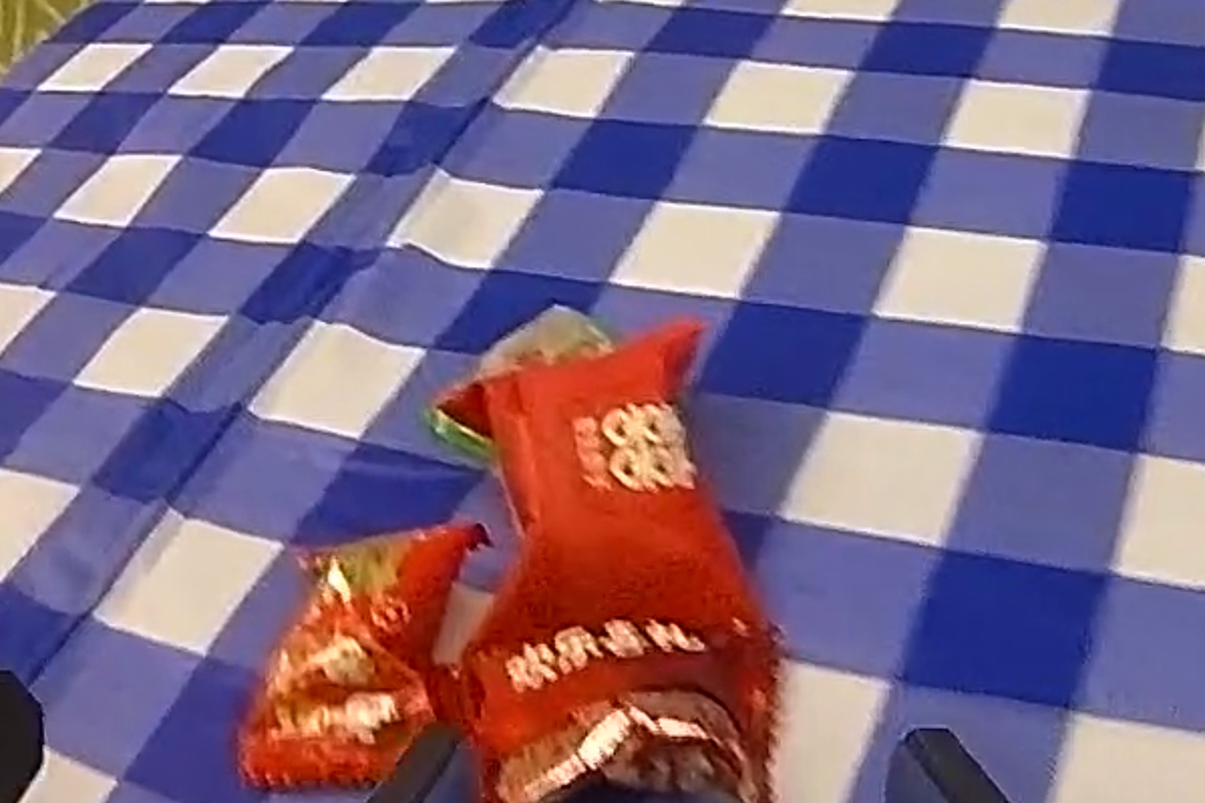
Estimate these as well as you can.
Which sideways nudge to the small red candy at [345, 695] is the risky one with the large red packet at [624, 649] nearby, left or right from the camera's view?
right

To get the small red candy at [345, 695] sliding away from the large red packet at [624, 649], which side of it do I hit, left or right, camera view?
right

